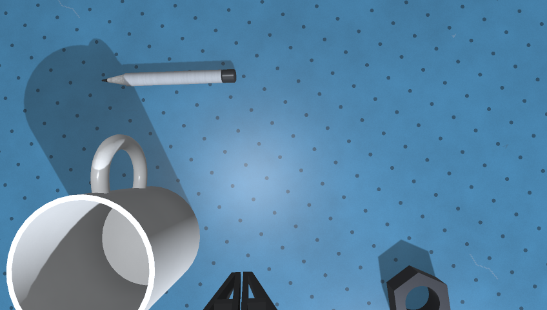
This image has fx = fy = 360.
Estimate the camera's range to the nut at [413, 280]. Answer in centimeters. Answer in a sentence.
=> The image puts the nut at [413, 280] at a depth of 26.2 centimeters.
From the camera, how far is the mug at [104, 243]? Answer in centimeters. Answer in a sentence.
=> Measured from the camera, the mug at [104, 243] is 28.9 centimeters away.
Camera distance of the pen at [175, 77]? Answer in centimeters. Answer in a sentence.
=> Seen from the camera, the pen at [175, 77] lies at a depth of 28.5 centimeters.
